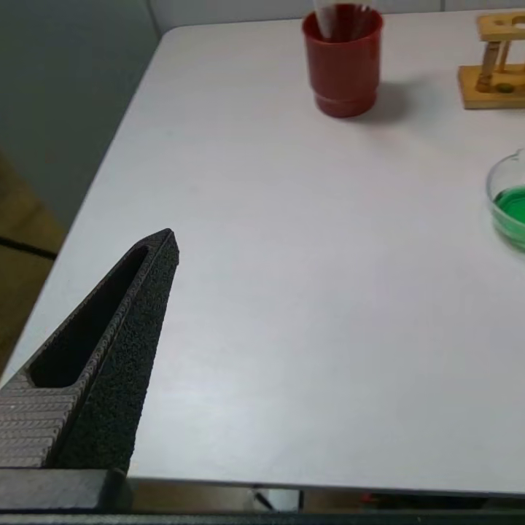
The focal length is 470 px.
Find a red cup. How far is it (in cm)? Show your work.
Position in the image: (343, 60)
Opposite edges: (307, 60), (379, 60)
Apparent size = 379 - 307 = 72 px
True size ≈ 7.2 cm
Depth = focal length * true size / apparent size = 470 * 7.2 / 72 = 47.0 cm
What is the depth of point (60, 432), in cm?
6.9
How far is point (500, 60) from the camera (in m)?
0.51
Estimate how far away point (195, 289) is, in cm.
40.0
